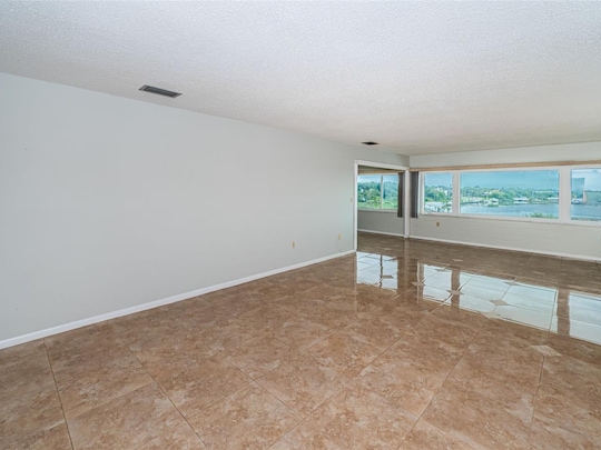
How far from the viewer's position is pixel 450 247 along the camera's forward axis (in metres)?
7.13

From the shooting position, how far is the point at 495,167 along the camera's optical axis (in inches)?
267

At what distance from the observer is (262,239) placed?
15.5ft

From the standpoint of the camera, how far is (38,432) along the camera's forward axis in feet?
5.65

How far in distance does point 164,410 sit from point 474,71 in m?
3.36

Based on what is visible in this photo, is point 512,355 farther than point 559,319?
No

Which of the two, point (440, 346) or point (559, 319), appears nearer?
point (440, 346)

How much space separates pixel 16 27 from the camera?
73.6 inches

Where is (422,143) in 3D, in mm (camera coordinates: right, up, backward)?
(2464, 1644, -6122)

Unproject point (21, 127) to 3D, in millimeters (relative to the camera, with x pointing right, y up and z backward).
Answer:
(-2450, 861, -2688)

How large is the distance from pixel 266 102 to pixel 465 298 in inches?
133

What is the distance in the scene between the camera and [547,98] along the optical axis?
313 cm

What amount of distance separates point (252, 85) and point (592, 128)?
16.8 feet

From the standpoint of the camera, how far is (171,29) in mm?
1872

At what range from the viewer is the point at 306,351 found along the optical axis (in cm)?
257

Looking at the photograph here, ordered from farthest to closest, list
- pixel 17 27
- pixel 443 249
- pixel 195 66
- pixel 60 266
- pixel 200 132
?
pixel 443 249, pixel 200 132, pixel 60 266, pixel 195 66, pixel 17 27

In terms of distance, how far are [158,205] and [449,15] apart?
3248 millimetres

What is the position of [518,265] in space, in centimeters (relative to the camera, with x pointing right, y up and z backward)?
(393, -72, -546)

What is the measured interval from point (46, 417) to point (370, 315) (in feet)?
8.94

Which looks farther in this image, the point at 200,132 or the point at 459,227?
the point at 459,227

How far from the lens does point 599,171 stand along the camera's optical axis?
225 inches

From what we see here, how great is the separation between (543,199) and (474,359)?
5.69 meters

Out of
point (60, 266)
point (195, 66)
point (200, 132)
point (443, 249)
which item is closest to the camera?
point (195, 66)
